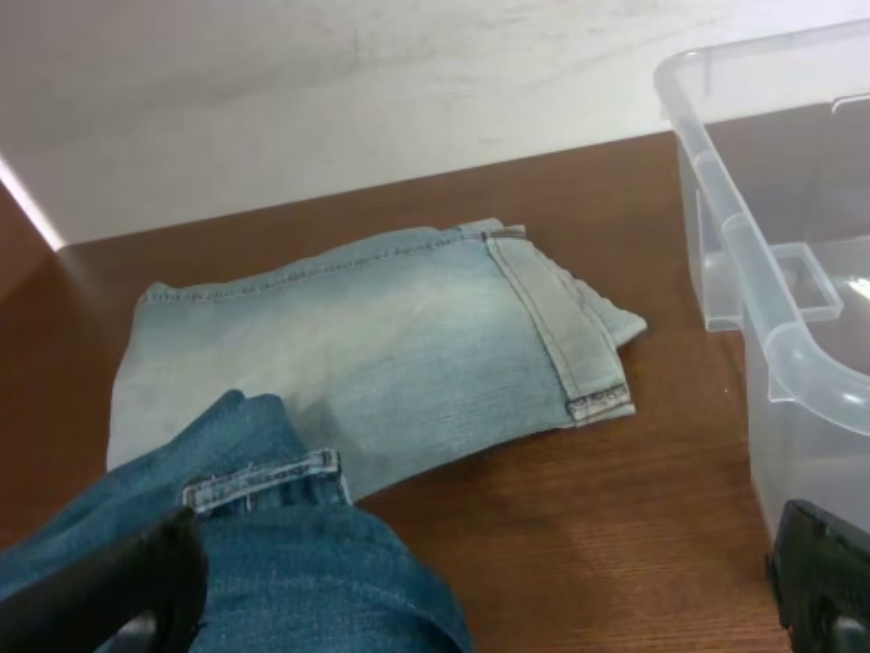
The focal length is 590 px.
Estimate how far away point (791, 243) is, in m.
0.383
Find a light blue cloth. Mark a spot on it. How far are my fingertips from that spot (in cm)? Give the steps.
Where the fingertips would meet: at (491, 536), depth ≈ 9.5 cm
Light blue cloth: at (430, 343), depth ≈ 33.8 cm
Forward = object depth - fingertip depth = 33.8 - 9.5 = 24.3 cm
Right of the fingertips ≈ -3.7 cm
Down from the fingertips ≈ -2.5 cm
Distance = √(forward² + right² + down²) = √(24.3² + (-3.7)² + (-2.5)²) = 24.7 cm
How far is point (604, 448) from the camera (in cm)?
30.0
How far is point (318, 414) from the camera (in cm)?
30.9
